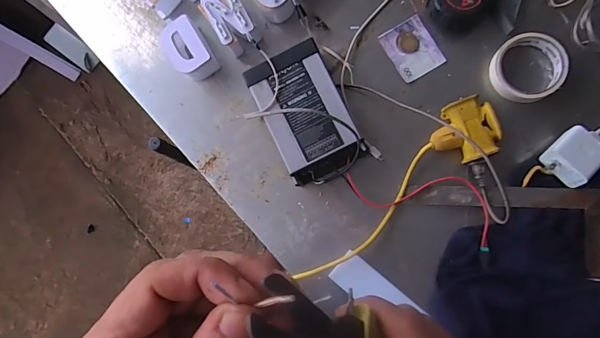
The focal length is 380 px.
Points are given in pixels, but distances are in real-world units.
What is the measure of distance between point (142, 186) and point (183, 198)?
18.4 cm

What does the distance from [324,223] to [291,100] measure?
0.607 ft

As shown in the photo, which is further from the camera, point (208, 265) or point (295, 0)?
point (295, 0)

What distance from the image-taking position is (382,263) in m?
0.53

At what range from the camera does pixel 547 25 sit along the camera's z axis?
55.5 cm

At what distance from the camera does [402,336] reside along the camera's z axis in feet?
0.61

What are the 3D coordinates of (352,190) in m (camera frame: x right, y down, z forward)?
(0.076, 0.031, 0.549)

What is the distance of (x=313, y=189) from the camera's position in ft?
1.84

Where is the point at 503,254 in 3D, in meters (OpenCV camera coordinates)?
(0.267, 0.112, 0.498)

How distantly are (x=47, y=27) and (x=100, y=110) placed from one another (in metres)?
0.34

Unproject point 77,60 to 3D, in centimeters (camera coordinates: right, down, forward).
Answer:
(-86.0, -41.8, 146.9)

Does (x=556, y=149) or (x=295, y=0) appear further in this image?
(x=295, y=0)

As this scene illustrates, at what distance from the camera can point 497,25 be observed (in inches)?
21.63

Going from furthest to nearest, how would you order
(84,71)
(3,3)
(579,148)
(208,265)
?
(84,71) → (3,3) → (579,148) → (208,265)

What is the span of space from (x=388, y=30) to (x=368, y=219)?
0.928ft

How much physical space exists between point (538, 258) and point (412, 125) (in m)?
0.23

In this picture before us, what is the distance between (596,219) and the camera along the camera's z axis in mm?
483

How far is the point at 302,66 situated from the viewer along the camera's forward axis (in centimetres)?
53.4

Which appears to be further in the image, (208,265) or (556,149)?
(556,149)

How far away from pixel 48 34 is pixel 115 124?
0.40m

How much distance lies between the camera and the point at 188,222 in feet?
4.56

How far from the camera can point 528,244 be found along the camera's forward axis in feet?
1.61

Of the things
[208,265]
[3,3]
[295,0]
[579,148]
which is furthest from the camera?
[3,3]
